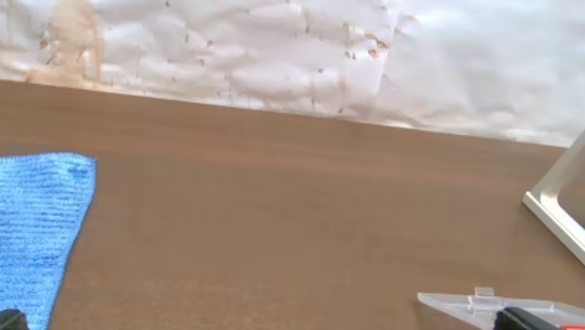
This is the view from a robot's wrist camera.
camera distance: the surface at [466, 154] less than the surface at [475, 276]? No.
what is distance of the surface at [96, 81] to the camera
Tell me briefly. Roughly 59.6 centimetres from the viewpoint.
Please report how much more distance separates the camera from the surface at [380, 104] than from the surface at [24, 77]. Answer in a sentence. That's about 10.3 centimetres.
